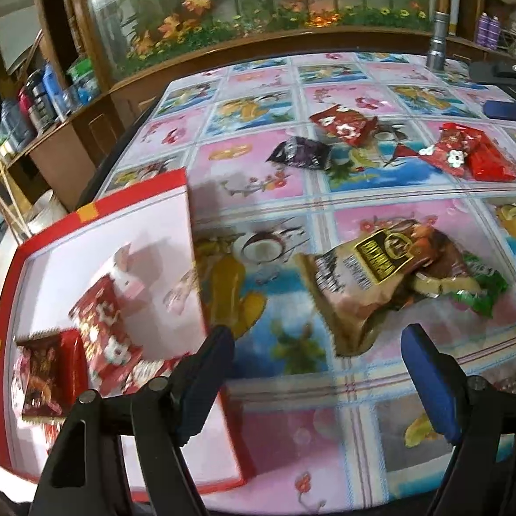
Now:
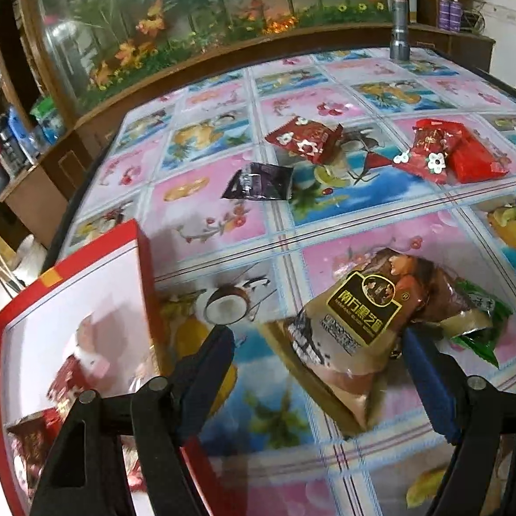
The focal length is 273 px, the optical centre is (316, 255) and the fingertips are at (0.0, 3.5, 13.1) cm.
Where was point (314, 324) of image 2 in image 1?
[338, 262]
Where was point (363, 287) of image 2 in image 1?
[386, 241]
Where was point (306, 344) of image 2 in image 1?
[328, 275]
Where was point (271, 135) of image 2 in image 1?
[313, 117]
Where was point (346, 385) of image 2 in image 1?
[354, 309]
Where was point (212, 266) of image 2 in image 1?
[252, 216]
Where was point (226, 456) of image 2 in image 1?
[247, 378]
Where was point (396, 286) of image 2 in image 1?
[413, 244]
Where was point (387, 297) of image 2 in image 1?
[403, 252]
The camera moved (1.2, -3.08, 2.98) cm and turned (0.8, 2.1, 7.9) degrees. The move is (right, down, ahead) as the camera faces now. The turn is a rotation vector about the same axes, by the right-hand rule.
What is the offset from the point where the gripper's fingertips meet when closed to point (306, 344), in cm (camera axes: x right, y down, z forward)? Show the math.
Match in image 1: (328, 275)
Lens distortion: small
Corrected for the turn = (328, 275) rotated by (-0.8, -2.1, -7.9) degrees = (321, 278)
Shift in y = 278 − 344 = -66 px
Pixels from centre = 278 − 255 = 23 px
Depth = (focal length × move down − pixels from centre × move ahead) ÷ shift = (273 × (-3.08) − 23 × 2.98) ÷ (-66) = (-840.84 − 68.54) ÷ (-66) = -909.38 ÷ (-66) = 13.8 cm
Right of the camera ≈ -0.6 cm
Down from the camera ≈ 4.7 cm
Offset = (right, down, depth) − fingertips = (-0.6, 4.7, 13.8) − (0.0, 3.5, 13.1) = (-0.6, 1.2, 0.7) cm
Between the fingers? maybe
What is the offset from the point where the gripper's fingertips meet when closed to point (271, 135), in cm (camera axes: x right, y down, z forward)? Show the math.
Match in image 1: (313, 117)
Lens distortion: too large to triangulate
Depth ≈ 25.8 cm
Right of the camera ≈ -4.7 cm
Down from the camera ≈ -12.2 cm
Offset = (right, down, depth) − fingertips = (-4.7, -12.2, 25.8) − (0.0, 3.5, 13.1) = (-4.7, -15.7, 12.7) cm
Between the fingers? no
